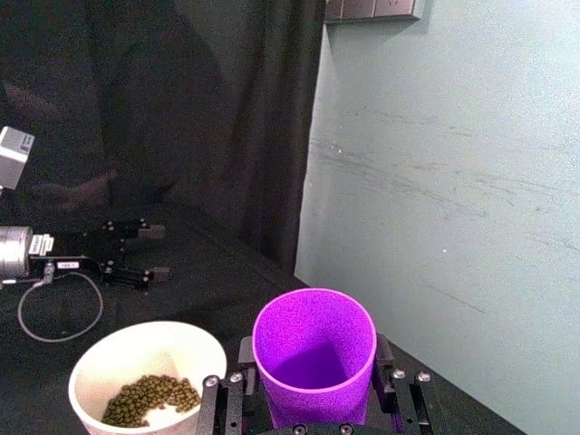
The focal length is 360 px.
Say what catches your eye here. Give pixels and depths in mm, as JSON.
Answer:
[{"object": "cup", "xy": [313, 354], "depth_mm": 170}, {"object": "bowl", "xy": [149, 370], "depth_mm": 380}]

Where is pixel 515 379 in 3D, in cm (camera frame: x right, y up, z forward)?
(43.0, -30.7, 67.3)

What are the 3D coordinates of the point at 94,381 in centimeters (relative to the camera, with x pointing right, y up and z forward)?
(-18.1, -15.3, 32.9)

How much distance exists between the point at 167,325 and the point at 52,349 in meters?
0.169

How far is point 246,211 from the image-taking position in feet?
3.304

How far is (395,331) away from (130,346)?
667mm

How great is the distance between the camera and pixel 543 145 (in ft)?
1.906

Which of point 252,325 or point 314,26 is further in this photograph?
point 314,26

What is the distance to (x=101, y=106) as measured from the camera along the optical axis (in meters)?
0.732

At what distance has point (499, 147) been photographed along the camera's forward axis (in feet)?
2.063

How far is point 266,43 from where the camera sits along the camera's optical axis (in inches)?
32.12

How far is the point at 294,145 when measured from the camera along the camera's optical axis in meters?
0.891

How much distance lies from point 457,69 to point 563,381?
586 mm

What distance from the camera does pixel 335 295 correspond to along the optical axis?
15.8 cm

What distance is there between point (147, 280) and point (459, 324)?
2.058 ft

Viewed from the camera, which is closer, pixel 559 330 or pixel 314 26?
pixel 559 330

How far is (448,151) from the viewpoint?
27.47 inches

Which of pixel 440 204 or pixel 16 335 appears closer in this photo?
pixel 16 335
